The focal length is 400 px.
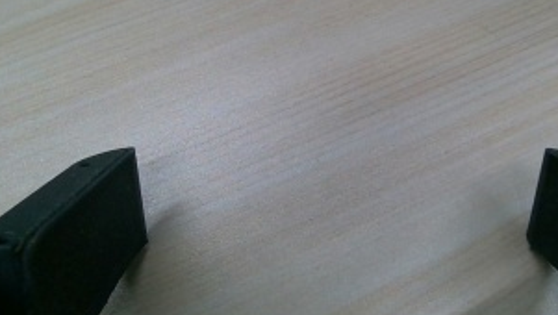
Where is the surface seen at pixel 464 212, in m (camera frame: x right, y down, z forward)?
(0.047, 0.014, 0.100)

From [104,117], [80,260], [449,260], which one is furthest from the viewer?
[104,117]

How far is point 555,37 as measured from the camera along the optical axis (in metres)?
0.12

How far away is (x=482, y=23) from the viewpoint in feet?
0.41

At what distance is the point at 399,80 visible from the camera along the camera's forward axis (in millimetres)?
117

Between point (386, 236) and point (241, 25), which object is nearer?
point (386, 236)

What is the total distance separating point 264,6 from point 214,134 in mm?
49

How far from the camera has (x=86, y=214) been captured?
0.07 meters

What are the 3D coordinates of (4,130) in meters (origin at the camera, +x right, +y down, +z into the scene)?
(-0.077, -0.008, 0.117)

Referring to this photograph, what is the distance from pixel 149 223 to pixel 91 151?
2.8cm

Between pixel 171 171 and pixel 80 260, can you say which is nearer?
pixel 80 260

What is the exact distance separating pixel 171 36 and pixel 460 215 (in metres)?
0.10

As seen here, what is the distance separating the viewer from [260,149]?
4.34 inches

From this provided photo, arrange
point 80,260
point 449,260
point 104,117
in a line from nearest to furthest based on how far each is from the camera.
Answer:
point 80,260, point 449,260, point 104,117

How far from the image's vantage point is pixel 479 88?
0.376 feet

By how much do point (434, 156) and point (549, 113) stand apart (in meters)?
0.04

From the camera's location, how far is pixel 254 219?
0.10m

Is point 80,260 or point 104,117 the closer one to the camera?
point 80,260

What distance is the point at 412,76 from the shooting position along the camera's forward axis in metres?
0.12

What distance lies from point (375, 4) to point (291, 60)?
0.04 meters

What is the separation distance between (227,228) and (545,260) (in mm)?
78

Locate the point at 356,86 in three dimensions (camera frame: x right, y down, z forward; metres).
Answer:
(0.023, -0.021, 0.117)

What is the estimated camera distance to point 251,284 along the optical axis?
0.10 m
